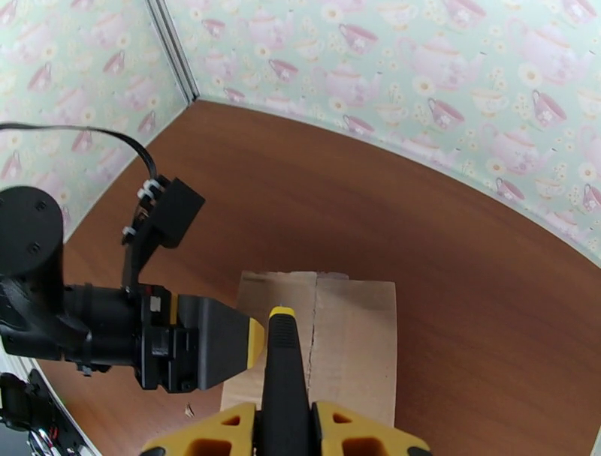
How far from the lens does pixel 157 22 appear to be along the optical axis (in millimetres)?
535

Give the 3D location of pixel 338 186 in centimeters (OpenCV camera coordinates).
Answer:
(8.0, -10.7, 51.1)

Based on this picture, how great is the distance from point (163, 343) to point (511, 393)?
0.425 meters

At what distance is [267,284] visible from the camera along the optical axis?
0.265 meters

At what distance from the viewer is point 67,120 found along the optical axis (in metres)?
0.497

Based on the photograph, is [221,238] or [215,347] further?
[221,238]

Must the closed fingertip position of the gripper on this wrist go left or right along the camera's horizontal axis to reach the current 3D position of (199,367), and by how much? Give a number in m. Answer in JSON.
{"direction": "left", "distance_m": 0.059}

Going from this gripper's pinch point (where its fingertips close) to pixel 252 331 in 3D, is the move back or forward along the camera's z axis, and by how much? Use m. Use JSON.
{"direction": "forward", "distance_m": 0.115}

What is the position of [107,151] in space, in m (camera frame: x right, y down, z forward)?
(-0.433, -0.238, 0.626)

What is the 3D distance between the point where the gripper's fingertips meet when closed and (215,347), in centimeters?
10.9

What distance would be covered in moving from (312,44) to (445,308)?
1.590 ft

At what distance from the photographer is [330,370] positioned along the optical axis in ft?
0.720

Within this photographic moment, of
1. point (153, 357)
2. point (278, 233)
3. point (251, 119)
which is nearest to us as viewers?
point (153, 357)

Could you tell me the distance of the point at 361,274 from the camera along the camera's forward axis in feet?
1.412

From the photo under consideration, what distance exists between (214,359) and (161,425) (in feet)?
0.907

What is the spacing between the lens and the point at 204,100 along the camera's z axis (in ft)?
2.507

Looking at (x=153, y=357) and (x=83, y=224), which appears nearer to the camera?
(x=153, y=357)

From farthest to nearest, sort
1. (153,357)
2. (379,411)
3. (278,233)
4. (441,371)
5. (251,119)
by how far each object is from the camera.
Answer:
(251,119) > (278,233) > (441,371) > (379,411) > (153,357)

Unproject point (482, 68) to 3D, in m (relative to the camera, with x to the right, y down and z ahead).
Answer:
(0.282, -0.266, 0.327)

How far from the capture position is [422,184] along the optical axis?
19.31 inches

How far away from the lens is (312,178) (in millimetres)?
526

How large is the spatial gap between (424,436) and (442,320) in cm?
15.7

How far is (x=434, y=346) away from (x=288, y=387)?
13.66 inches

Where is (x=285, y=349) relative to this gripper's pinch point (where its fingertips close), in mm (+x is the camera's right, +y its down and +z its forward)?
(-4, -15, 16)

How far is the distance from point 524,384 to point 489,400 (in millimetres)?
66

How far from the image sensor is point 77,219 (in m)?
0.629

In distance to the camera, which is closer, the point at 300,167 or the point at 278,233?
the point at 278,233
